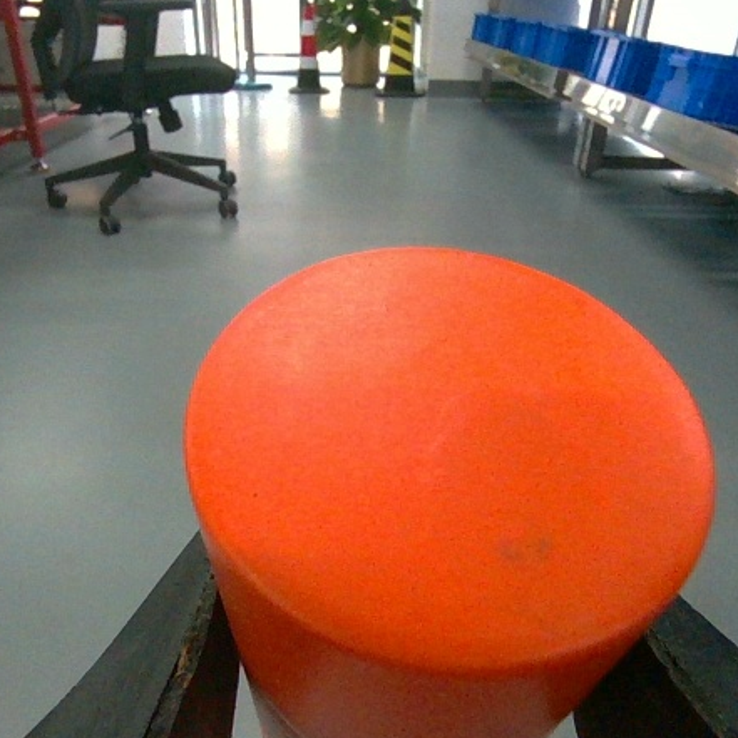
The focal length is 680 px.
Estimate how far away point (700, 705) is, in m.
0.064
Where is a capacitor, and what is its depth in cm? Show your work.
Pixel: (452, 489)
Edges: (196, 510), (713, 510)
Size in the image = 713 − 196 = 517 px
Real size ≈ 4.7 cm
Distance = focal length × real size ÷ size in the image = 680 × 4.7 ÷ 517 = 6.2 cm
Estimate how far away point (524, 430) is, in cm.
6.1
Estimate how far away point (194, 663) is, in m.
0.069
